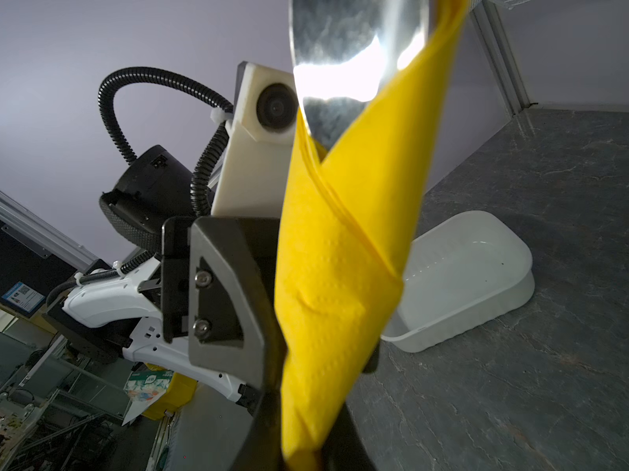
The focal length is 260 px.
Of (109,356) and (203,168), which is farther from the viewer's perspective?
(109,356)

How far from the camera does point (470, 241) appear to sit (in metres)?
0.494

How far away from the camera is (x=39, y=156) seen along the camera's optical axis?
0.529 meters

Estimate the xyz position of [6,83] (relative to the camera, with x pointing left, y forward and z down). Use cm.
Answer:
(59.7, 47.1, -27.5)

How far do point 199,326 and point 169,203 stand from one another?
0.108m

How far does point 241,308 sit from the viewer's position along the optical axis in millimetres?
93

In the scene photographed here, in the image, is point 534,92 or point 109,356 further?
point 534,92

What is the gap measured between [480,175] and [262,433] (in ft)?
2.204

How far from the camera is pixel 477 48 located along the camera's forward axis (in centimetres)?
61.1

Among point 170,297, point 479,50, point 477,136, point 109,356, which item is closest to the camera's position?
point 170,297

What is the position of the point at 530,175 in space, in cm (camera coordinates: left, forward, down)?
(-40.2, 51.6, -10.6)

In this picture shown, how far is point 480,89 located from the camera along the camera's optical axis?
65.0 centimetres

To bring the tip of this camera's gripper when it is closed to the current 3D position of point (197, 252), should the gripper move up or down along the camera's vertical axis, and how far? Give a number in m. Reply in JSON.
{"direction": "up", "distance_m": 0.040}

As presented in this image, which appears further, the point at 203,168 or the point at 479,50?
the point at 479,50

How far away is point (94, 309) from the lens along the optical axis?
31.5 centimetres

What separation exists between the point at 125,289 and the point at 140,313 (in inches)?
1.28

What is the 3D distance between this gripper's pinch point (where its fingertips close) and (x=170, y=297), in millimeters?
79

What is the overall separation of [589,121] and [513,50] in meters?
0.218

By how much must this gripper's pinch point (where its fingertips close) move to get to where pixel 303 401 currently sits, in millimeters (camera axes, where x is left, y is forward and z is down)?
(-4, -35, -12)

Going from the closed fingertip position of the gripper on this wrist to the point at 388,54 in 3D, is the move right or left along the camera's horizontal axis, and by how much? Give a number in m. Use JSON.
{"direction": "right", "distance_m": 0.019}

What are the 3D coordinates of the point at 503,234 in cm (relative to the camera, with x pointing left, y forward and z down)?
(-28.4, 41.7, -0.2)

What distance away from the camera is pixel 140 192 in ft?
0.593

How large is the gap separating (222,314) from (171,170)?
126 mm

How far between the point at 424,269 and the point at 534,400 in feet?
0.786

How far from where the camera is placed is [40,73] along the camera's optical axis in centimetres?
47.6

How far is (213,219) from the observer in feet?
0.408

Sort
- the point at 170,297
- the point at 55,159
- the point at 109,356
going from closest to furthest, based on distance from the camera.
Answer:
the point at 170,297
the point at 109,356
the point at 55,159
